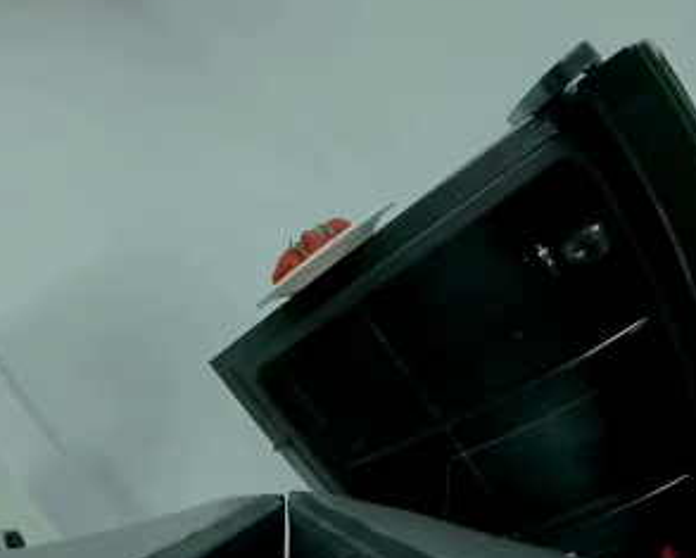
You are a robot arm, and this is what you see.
(1) Need the farther of pixel (122, 385) and pixel (245, 67) from the camera.
A: pixel (245, 67)
B: pixel (122, 385)
Solution: A
(2) Need the farther of pixel (198, 440) and pixel (184, 46) from the camera.
A: pixel (198, 440)
B: pixel (184, 46)
Solution: B
(3) Need the farther of pixel (55, 471) and pixel (148, 257) from the camera.
A: pixel (55, 471)
B: pixel (148, 257)
Solution: B
